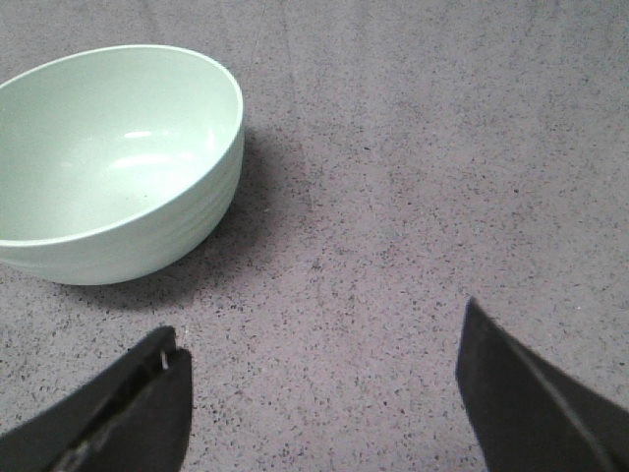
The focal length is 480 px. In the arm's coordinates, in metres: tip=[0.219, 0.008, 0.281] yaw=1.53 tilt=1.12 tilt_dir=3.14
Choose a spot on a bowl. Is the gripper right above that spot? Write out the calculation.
Bowl: at (121, 137)
Spot straight below the gripper: below the image
Error right in the image ≈ -0.171 m
Error up in the image ≈ 0.273 m
Image right, in the arm's axes = (cos(yaw), sin(yaw)) = (cos(1.53), sin(1.53)) = (0.041, 0.999)
Image up, in the arm's axes = (-sin(yaw), cos(yaw)) = (-0.999, 0.041)
Move = error right × image right + error up × image up = -0.171 × (0.041, 0.999) + 0.273 × (-0.999, 0.041) = (-0.280, -0.160) m
New position = tip + move = (0.219, 0.008) + (-0.280, -0.160) = (-0.061, -0.152) m
Length of the move = √((-0.280)² + (-0.160)²) = 0.322 m
Lined up (within 0.02 m)? 0.322 ≥ 0.02, so no
